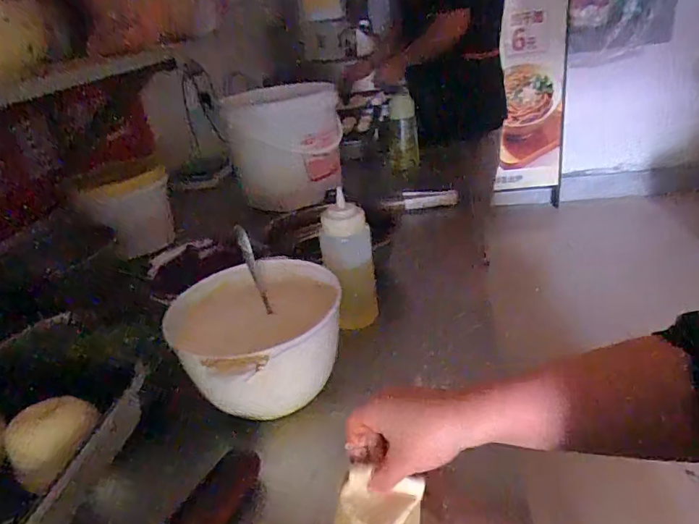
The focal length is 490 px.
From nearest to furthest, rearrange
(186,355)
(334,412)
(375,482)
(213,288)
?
(375,482) → (186,355) → (334,412) → (213,288)

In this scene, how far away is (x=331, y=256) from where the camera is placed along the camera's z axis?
24.59 inches

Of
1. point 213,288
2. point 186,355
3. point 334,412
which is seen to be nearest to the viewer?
point 186,355

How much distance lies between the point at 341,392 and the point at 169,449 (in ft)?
0.595

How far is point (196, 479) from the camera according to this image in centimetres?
43.7

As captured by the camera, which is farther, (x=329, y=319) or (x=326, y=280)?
(x=326, y=280)

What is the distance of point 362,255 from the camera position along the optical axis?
0.626 meters

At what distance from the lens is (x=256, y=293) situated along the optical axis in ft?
1.928

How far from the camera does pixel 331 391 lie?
53.2 centimetres

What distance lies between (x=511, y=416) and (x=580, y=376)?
6.0 cm

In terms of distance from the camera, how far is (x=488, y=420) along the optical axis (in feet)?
1.258

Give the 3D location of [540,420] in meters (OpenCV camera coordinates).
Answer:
(0.144, 0.120, 0.366)

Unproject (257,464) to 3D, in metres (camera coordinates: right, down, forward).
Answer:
(-0.087, 0.193, 0.463)

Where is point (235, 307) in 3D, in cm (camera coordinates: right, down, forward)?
(-13.8, 5.6, 58.8)

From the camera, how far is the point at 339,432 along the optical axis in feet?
1.654

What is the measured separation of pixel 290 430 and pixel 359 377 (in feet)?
0.318

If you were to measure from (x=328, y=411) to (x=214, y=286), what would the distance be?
201 millimetres

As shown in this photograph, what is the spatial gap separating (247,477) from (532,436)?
25.8 centimetres

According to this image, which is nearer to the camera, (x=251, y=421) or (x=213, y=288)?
(x=251, y=421)

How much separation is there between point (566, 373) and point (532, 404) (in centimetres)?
3.5

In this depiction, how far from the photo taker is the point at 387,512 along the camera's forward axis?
0.409 meters

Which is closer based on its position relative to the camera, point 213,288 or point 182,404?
point 182,404

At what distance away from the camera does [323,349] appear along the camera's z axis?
1.604 ft
